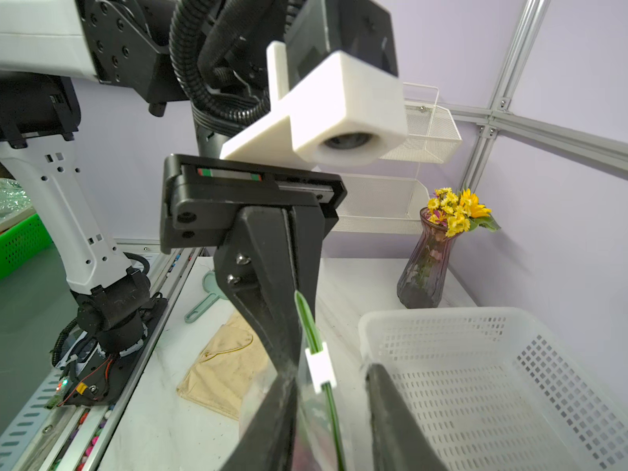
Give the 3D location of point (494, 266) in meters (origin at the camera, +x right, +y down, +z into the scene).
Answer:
(0.450, 0.071, 0.629)

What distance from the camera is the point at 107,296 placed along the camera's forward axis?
40.5 centimetres

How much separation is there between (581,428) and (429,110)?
59.8 cm

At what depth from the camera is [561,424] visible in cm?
39.9

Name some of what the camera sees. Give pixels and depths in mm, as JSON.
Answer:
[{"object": "white slider", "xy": [321, 369], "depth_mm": 99}, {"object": "white perforated basket", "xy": [488, 367], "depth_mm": 494}]

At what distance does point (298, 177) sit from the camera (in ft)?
0.508

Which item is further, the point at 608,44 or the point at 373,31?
the point at 608,44

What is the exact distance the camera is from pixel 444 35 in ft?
1.801

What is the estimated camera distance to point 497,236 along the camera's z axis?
2.051ft

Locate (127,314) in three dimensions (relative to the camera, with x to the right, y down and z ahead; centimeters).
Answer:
(-29.2, 11.6, 43.6)

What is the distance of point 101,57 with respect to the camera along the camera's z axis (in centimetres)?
19.4

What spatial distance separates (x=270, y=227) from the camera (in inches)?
4.99

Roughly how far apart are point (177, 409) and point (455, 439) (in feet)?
1.386

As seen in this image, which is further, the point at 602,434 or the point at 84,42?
the point at 602,434

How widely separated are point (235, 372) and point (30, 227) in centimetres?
56.9

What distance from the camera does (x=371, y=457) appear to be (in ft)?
1.232

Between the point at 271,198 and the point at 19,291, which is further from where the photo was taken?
the point at 19,291

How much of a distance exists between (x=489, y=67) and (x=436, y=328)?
56.5 centimetres
